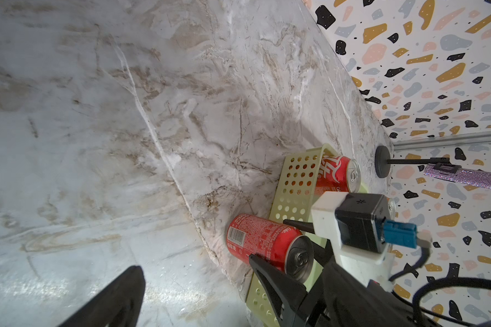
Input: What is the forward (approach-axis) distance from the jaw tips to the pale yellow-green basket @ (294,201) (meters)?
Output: Close to 0.194 m.
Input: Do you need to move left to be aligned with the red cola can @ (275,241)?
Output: no
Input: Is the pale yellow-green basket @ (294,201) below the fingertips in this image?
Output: No.
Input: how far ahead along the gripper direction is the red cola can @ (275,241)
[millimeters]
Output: The red cola can @ (275,241): 100 mm.
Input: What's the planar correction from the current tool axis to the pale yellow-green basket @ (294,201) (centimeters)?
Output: You'd move 10.3 cm right and 10.0 cm down.
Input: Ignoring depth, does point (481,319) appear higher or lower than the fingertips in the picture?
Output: In the picture, point (481,319) appears lower than the fingertips.
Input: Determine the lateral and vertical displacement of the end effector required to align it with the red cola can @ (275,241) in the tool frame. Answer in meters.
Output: It's 0.051 m right and 0.086 m down in the gripper's frame.
